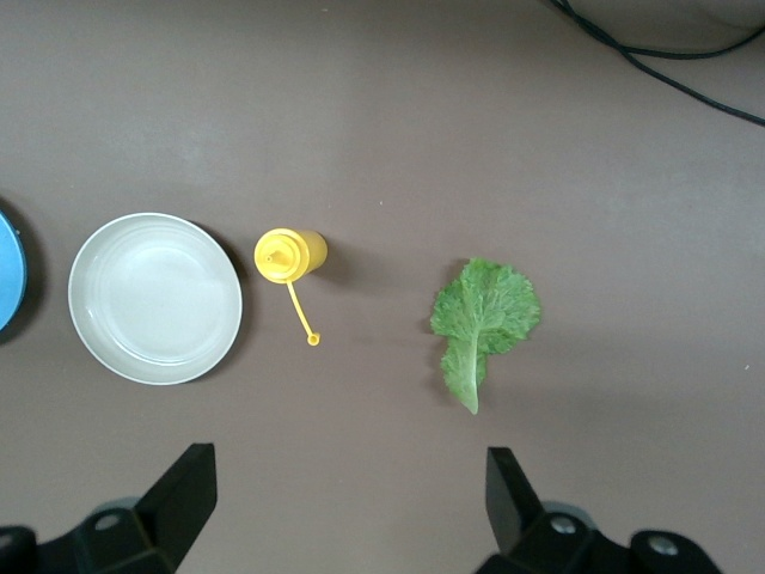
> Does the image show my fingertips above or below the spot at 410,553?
The fingertips appear above the spot at 410,553 in the image.
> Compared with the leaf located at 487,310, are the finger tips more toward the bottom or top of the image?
The finger tips are closer to the bottom edge than the leaf located at 487,310.
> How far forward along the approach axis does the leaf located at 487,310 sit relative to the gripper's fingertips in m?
0.363 meters from the fingertips.
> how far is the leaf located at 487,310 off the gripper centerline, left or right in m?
It comes to 0.130 meters to the right.
